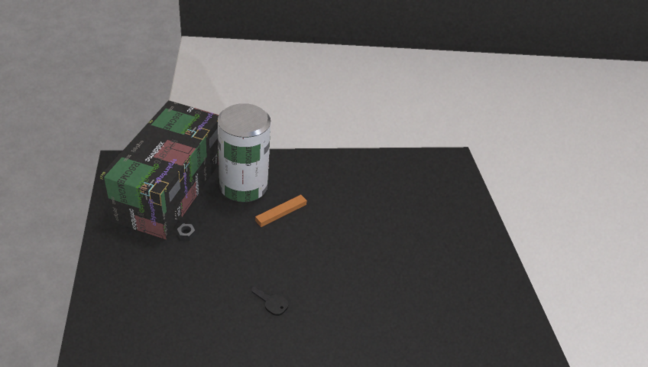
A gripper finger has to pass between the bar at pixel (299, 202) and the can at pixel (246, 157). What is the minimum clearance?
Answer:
approximately 3 centimetres
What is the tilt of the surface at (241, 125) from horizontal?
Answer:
approximately 0°
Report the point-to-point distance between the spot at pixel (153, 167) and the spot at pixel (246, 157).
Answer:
approximately 11 centimetres
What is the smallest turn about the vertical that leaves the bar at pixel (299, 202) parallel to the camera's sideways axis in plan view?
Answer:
approximately 39°
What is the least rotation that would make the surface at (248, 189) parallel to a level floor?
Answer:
approximately 90°
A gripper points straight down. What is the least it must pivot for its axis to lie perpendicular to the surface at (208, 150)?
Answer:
approximately 90°
